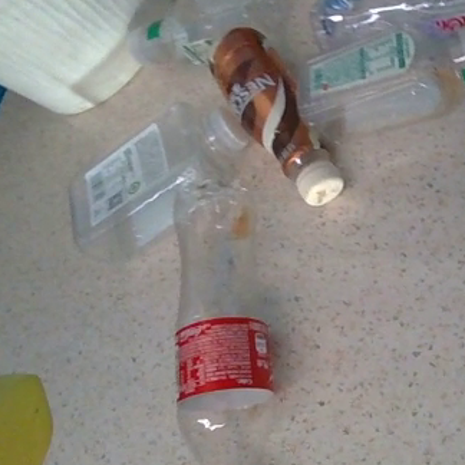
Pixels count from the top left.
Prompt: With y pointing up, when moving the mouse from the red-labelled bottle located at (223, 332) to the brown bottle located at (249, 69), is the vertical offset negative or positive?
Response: positive

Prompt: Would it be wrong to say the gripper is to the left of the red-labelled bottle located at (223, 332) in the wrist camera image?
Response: yes

